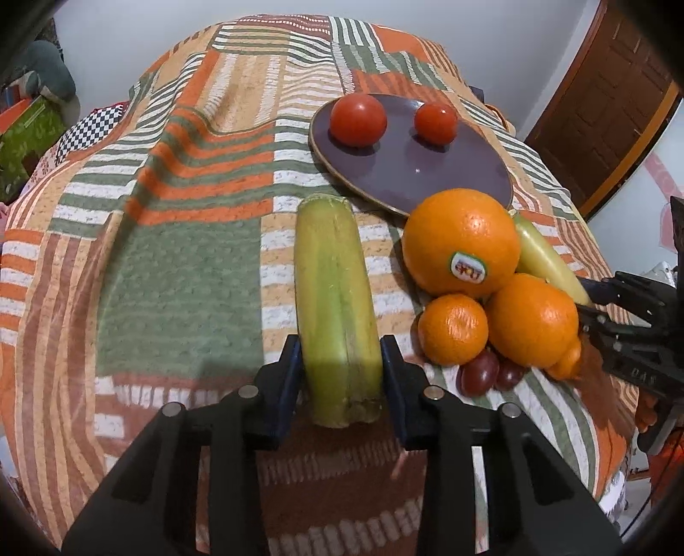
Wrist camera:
Prompt: Can you tell how far the purple plate at (449,171) is from the camera?
Response: Somewhere near 0.218 m.

Prompt: Please report the distance between the lens and the small mandarin at (453,329).
Response: The depth is 0.115 m.

Prompt: Find the distance between the surface at (423,252) and the small mandarin at (453,329).
Response: 0.040 m

Prompt: is the surface at (527,103) further away than 0.8 m from cam
Response: Yes

Prompt: Of the surface at (197,222) and the surface at (346,476), which one is farther from the camera?
Response: The surface at (197,222) is further away.

Prompt: Please tell me the depth of the surface at (520,153) as seen from the camera.
Response: It's about 0.293 m away.

Prompt: Along the viewing direction, how far away is the surface at (335,495)?
Response: The depth is 0.085 m.

Prompt: How far is the surface at (197,222) away from the purple plate at (449,171)?
Response: About 0.215 m, straight-line.

